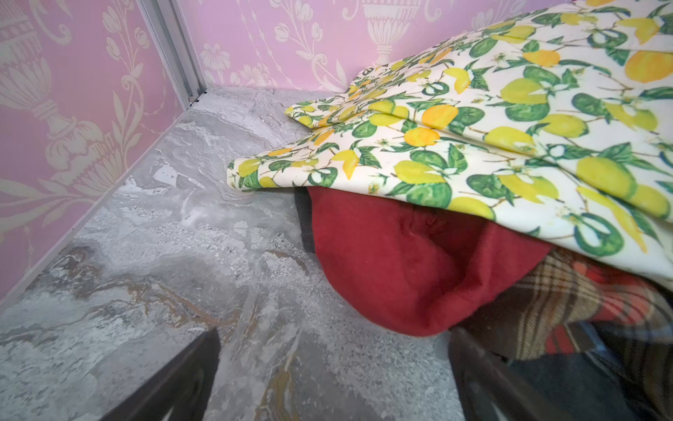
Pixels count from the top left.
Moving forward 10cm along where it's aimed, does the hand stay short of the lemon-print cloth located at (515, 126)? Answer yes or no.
No
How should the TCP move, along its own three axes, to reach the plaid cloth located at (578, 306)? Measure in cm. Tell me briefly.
10.6cm to the right, 0.6cm up and 1.0cm forward, gripper frame.
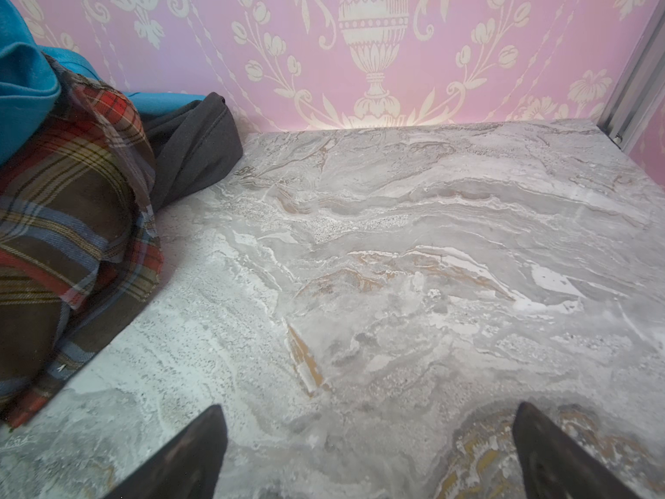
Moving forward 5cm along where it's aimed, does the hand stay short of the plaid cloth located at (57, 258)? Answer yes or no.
Yes
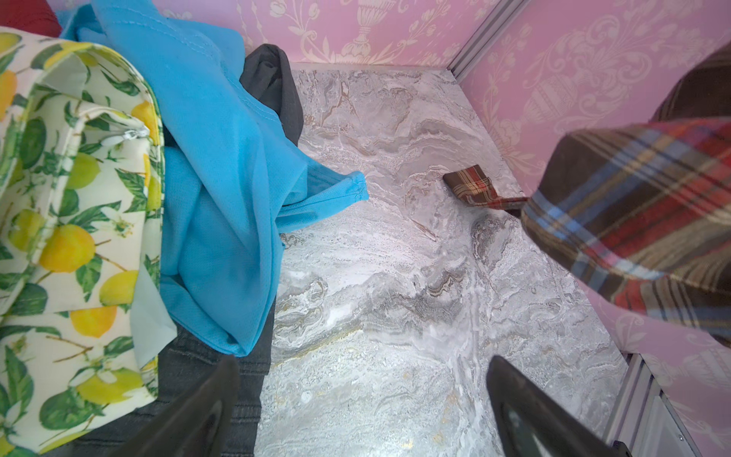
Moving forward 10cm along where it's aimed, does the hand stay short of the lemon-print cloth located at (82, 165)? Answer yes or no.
No
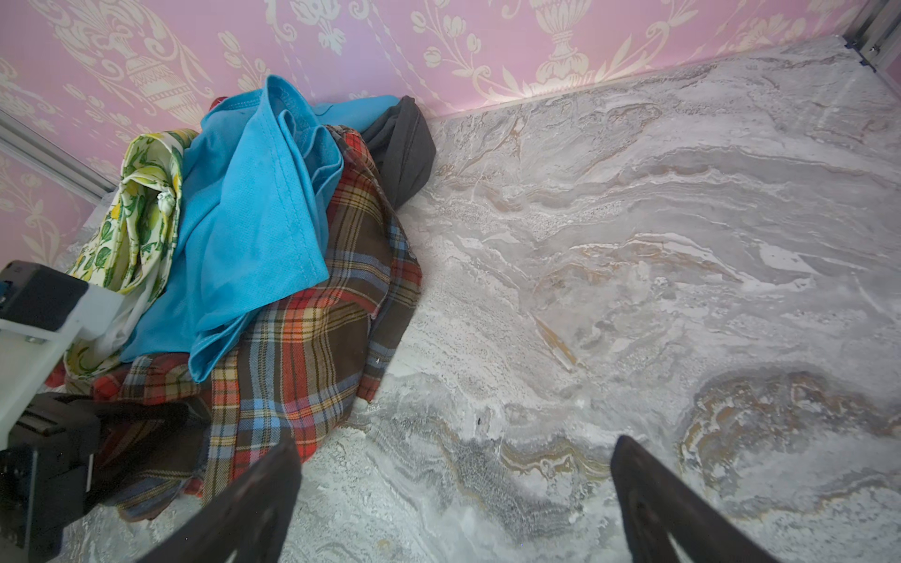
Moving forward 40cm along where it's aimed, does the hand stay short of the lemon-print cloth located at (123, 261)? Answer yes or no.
No
